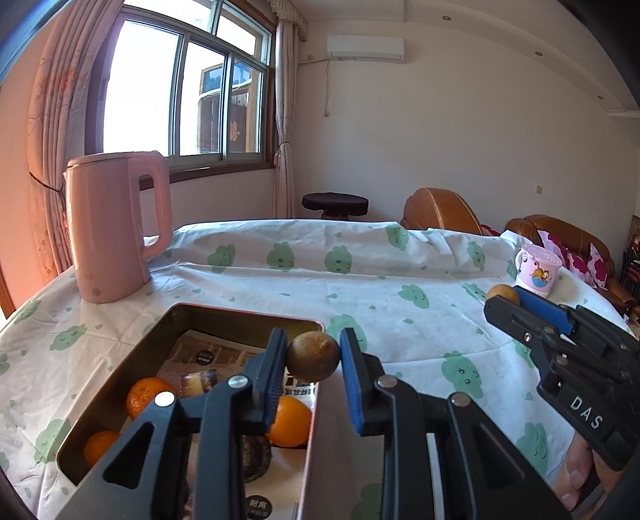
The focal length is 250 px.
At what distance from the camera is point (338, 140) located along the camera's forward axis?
7.245 feet

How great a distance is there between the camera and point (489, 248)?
41.4 cm

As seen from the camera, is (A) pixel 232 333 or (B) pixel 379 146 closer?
(A) pixel 232 333

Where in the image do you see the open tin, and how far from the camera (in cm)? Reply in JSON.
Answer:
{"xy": [141, 362], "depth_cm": 15.7}

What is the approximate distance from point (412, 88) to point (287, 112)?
1.284 metres

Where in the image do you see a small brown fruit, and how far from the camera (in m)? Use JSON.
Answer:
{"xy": [313, 357], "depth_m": 0.107}

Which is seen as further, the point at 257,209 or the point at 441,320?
the point at 257,209

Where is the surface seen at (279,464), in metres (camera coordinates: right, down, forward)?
(-0.022, 0.125, 0.124)

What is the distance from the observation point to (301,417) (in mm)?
132

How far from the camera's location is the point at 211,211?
59.21 inches

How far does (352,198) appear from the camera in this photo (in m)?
2.126

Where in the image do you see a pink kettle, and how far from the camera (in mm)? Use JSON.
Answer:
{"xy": [113, 228], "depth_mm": 253}

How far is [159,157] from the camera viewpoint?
268mm

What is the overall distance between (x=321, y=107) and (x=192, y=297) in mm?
2506

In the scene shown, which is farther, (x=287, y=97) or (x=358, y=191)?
(x=358, y=191)

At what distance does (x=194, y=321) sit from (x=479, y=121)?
2813 mm

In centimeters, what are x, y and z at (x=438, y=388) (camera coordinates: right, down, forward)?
(11.5, 10.5, 18.4)

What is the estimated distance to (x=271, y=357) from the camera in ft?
0.309

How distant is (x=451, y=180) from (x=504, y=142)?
822mm

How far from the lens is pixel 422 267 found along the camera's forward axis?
15.36 inches
